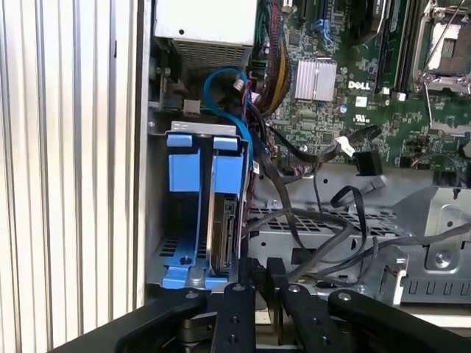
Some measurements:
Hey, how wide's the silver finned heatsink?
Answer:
0.043 m
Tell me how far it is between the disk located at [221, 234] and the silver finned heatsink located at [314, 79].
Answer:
0.208 m
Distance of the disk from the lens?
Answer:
0.217 m
